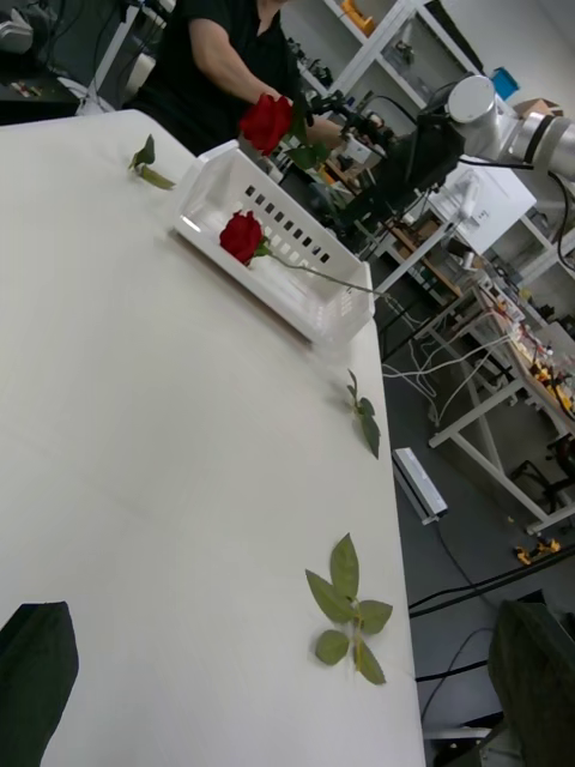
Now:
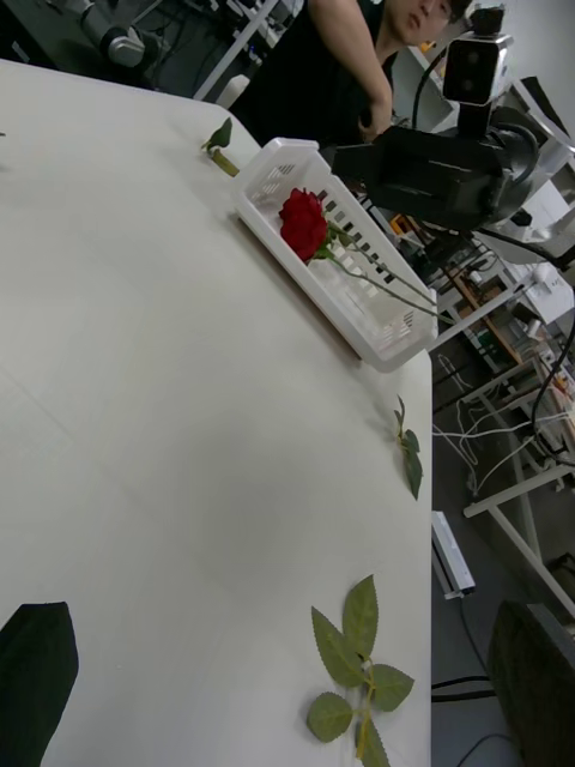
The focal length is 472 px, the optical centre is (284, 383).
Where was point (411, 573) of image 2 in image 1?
[381, 522]
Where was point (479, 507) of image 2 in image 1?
[442, 436]
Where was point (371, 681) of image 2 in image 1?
[359, 614]
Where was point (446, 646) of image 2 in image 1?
[429, 566]
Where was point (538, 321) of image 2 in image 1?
[471, 253]
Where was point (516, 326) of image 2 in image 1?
[452, 261]
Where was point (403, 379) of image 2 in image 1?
[352, 351]
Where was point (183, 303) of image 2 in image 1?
[150, 337]
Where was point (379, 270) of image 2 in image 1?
[314, 252]
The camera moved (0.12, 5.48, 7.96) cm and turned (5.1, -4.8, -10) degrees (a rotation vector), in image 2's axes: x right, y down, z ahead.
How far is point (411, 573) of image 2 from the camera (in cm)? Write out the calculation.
Same point in image 1: (381, 522)
Lens distortion: small
With the camera's turn undone = (381, 522) rotated by (-5.1, 4.8, 10) degrees = (396, 591)
Shift in y = 591 − 573 = 18 px
Pixels from centre = 591 − 383 = 208 px
Depth = (focal length × move down − pixels from centre × move ahead) ÷ shift = (472 × 5.48 − 208 × 7.96) ÷ 18 = (2586.56 − 1655.68) ÷ 18 = 930.88 ÷ 18 = 51.7 cm
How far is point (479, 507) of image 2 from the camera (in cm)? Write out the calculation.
Same point in image 1: (442, 436)
Lens distortion: small
With the camera's turn undone = (442, 436) rotated by (-5.1, 4.8, 10) degrees = (474, 513)
Shift in y = 513 − 507 = 6 px, too small to triangulate
Depth ≈ 281.3 cm
